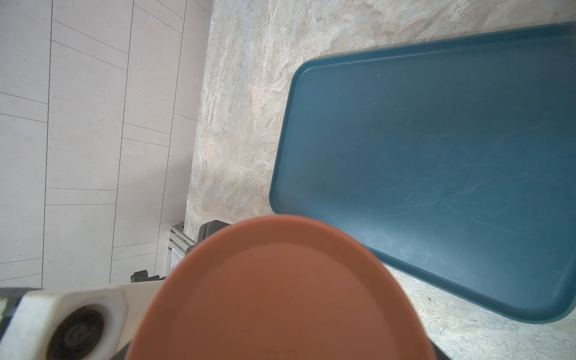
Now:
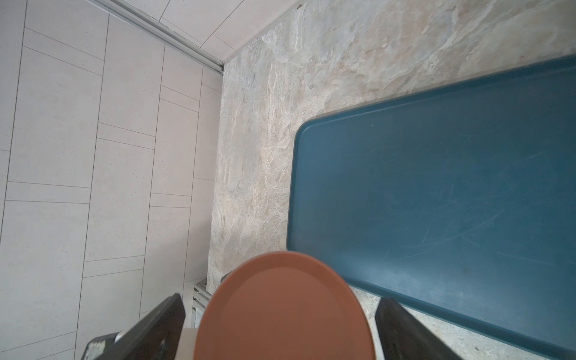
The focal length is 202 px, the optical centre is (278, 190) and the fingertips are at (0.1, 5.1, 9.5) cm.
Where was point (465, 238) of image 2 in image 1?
[445, 202]
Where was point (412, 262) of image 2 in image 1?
[389, 221]
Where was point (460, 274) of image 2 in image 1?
[432, 235]
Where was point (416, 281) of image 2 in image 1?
[390, 239]
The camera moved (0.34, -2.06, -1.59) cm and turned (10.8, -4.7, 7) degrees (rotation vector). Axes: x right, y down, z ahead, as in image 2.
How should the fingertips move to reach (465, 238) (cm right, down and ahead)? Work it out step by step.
Same point in image 1: (445, 202)
Lens distortion: small, but non-square pixels can throw off triangulation
Depth by eye ≈ 24.2 cm
Right of the camera ≈ 22.4 cm
Down from the camera ≈ 5.3 cm
Offset = (right, down, depth) − fingertips = (22.4, 5.3, 24.2) − (0.1, 5.1, 9.5) = (22.3, 0.2, 14.7) cm
Between the fingers? no
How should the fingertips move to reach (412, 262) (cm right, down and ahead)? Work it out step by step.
Same point in image 1: (389, 221)
Lens distortion: small, but non-square pixels can throw off triangulation
Depth by eye ≈ 27.7 cm
Right of the camera ≈ 18.4 cm
Down from the camera ≈ 9.2 cm
Offset = (right, down, depth) − fingertips = (18.4, 9.2, 27.7) − (0.1, 5.1, 9.5) = (18.3, 4.1, 18.2) cm
Between the fingers? no
